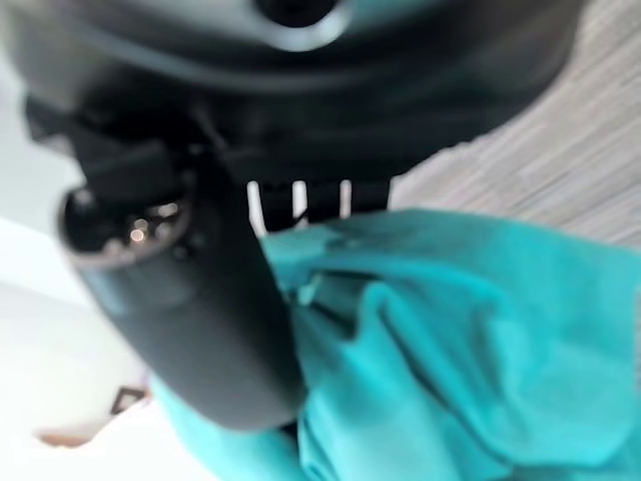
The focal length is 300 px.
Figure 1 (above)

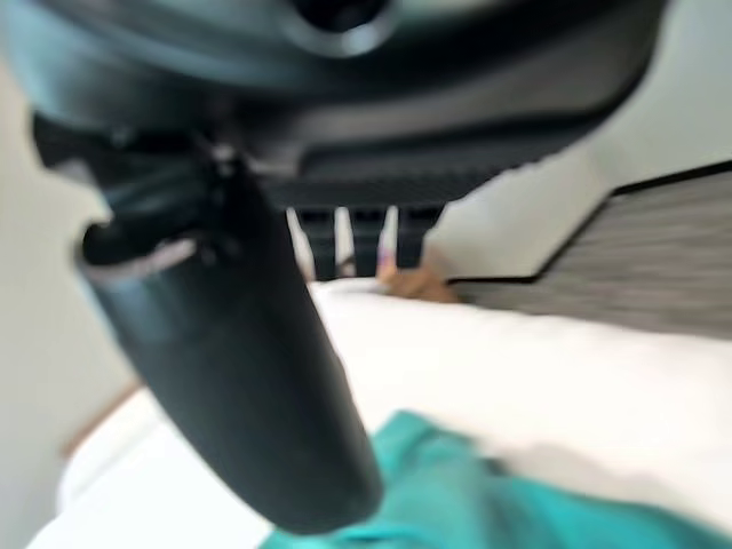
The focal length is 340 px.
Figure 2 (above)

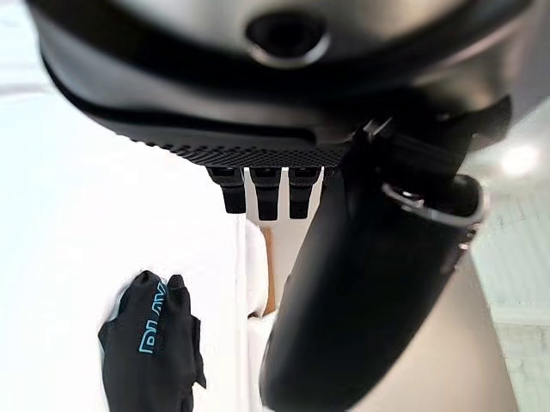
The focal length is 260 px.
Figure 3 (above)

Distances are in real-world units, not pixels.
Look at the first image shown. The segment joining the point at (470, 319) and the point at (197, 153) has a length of 0.08 m.
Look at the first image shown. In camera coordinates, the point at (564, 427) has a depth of 0.08 m.
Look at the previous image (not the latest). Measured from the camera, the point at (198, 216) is 0.05 m away.
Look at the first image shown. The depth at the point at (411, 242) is 0.10 m.
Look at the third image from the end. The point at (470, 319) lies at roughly 0.09 m from the camera.
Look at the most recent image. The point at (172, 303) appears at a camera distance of 0.49 m.
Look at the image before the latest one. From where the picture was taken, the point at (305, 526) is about 0.08 m away.
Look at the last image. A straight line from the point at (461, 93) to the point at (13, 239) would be 0.40 m long.
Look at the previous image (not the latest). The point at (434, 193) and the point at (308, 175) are 0.03 m apart.
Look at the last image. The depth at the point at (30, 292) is 0.27 m.
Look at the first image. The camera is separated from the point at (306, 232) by 0.11 m.
